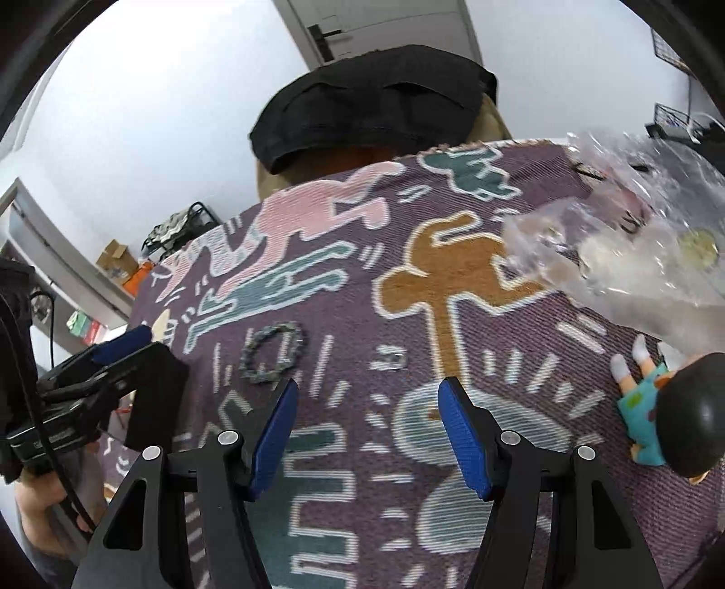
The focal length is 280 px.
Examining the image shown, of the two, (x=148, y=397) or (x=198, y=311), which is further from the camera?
(x=198, y=311)

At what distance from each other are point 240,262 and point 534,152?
41.1cm

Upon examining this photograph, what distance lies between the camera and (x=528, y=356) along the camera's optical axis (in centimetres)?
16.2

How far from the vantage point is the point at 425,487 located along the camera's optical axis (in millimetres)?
141

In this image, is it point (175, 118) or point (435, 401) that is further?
point (175, 118)

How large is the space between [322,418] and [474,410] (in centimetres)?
12.8

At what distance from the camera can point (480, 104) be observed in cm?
34.7

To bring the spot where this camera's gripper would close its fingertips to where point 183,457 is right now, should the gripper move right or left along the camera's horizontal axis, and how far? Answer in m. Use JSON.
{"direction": "left", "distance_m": 0.059}

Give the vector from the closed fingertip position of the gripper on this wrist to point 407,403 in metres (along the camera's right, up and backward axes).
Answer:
(0.025, -0.023, -0.046)

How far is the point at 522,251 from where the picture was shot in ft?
0.547

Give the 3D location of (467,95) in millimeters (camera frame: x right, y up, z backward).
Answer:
(170, 363, -342)

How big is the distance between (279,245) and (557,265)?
300 millimetres

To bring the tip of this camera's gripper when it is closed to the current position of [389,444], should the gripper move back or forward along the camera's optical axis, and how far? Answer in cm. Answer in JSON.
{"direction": "forward", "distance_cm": 3.5}

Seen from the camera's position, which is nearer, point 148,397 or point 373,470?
point 373,470

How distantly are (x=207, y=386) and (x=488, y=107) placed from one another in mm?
587

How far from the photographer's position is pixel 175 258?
16.41 inches

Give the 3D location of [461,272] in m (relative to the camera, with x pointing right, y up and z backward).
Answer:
(0.076, 0.032, -0.217)

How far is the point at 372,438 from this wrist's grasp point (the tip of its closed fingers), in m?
0.062

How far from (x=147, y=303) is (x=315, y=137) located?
43.9 centimetres

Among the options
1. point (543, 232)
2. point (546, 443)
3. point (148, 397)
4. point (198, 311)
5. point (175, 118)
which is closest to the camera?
point (546, 443)

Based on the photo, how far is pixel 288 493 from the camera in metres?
0.163

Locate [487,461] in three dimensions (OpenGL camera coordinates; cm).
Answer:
(3.5, -4.3, -6.7)

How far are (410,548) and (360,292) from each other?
0.201 meters

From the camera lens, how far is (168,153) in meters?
1.204

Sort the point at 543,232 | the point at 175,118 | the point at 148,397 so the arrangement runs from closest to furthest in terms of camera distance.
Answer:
1. the point at 543,232
2. the point at 148,397
3. the point at 175,118

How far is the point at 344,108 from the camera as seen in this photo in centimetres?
42.0

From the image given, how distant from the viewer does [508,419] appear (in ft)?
0.478
